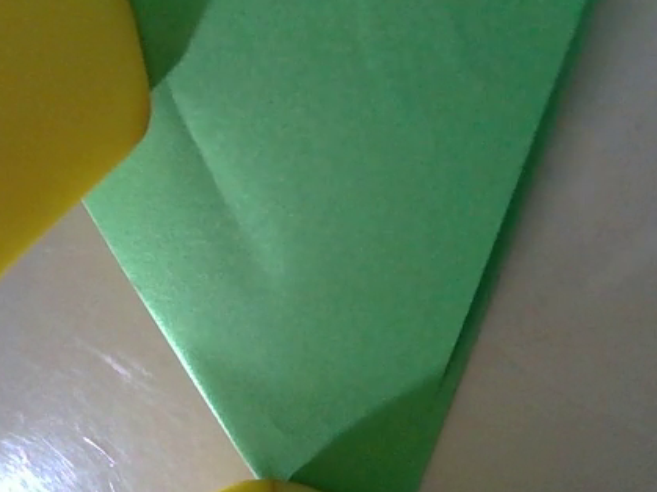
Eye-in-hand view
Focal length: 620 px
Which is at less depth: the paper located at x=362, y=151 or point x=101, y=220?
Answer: I'd say the paper located at x=362, y=151.
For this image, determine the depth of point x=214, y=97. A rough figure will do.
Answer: It's roughly 3 inches from the lens.
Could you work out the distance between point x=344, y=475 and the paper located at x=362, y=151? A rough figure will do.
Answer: The distance is about 2 inches.
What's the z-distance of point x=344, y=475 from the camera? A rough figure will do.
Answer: Close to 3 inches.
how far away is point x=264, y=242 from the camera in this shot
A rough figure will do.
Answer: 3 inches.
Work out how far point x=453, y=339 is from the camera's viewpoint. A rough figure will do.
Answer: 3 inches.
